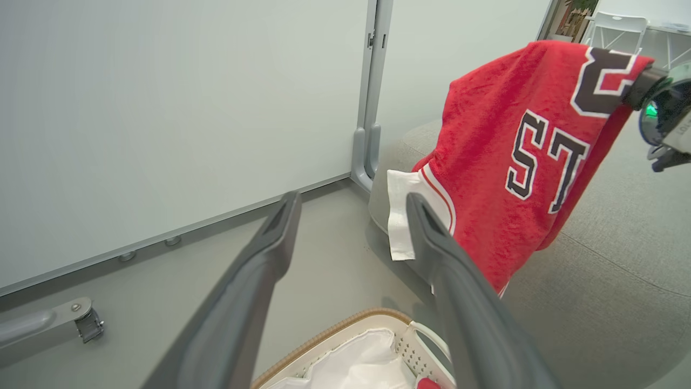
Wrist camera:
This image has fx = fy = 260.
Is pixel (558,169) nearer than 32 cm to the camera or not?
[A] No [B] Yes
[B]
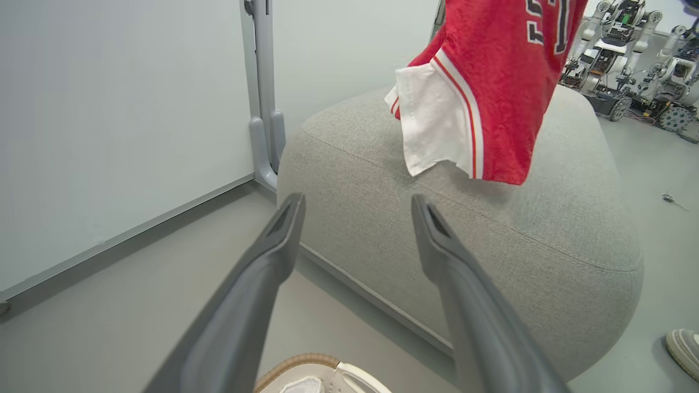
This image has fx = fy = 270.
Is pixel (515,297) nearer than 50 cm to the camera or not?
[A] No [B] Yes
[B]
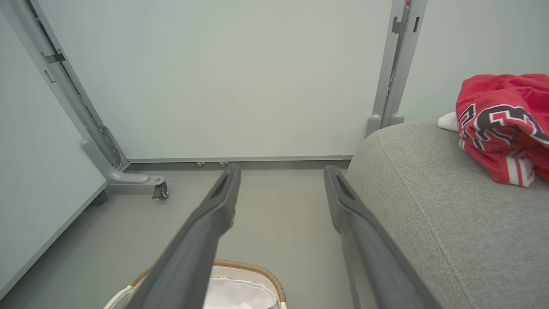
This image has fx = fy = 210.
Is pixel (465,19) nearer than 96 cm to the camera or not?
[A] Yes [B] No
[A]
